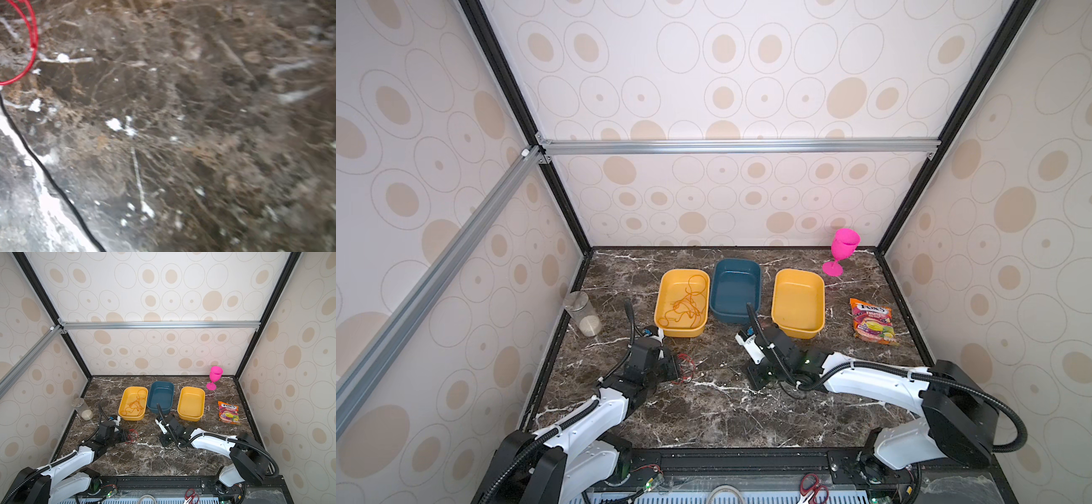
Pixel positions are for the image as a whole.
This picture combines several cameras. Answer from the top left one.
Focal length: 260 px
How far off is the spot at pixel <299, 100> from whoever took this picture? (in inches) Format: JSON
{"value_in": 6.7}

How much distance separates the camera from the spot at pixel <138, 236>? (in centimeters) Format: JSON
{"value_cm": 15.8}

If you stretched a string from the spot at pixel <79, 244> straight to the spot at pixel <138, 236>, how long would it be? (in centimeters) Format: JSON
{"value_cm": 4.0}

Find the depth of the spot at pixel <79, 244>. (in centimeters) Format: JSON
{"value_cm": 15.7}

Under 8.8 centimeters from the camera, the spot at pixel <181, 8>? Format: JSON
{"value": false}

